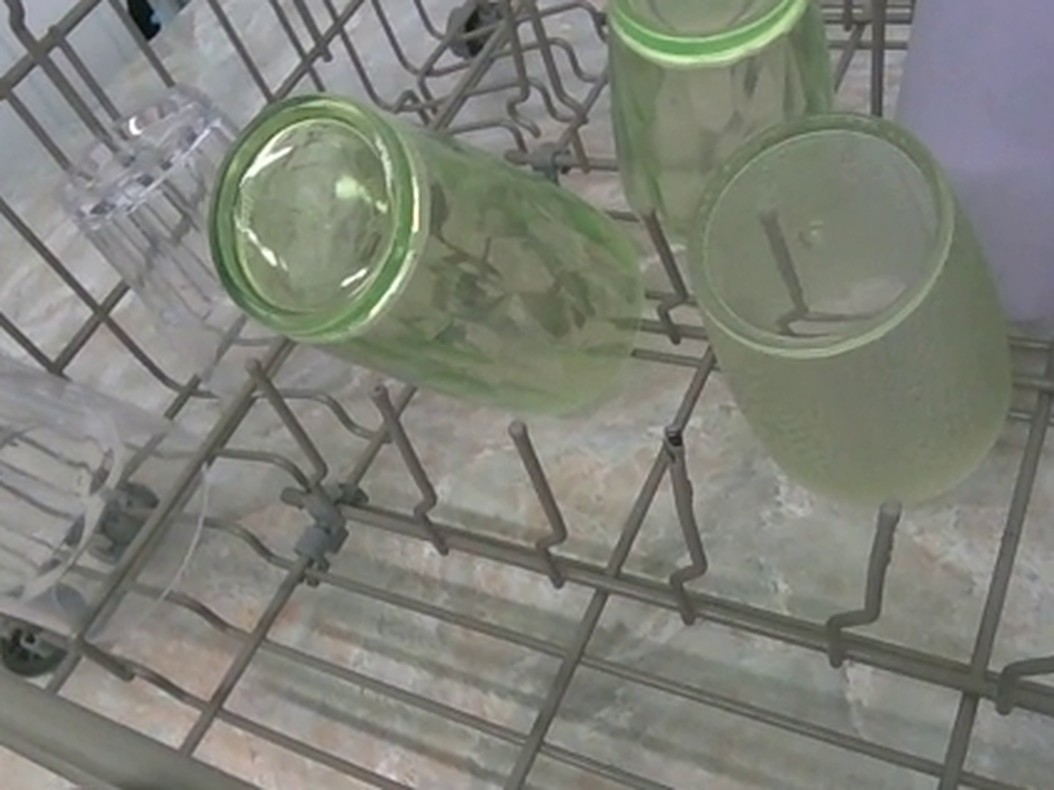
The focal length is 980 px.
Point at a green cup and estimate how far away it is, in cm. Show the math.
Location: (387, 242)
Opposite edges: (384, 373), (468, 151)
Apparent size = sqrt((468 - 384)^2 + (373 - 151)^2) = 237 px
Actual size: about 6.3 cm
Depth = focal length * actual size / apparent size = 980 * 6.3 / 237 = 26.1 cm
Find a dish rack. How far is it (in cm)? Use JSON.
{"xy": [529, 696], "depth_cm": 32.4}
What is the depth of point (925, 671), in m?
0.293
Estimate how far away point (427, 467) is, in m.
0.393
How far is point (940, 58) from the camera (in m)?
0.264
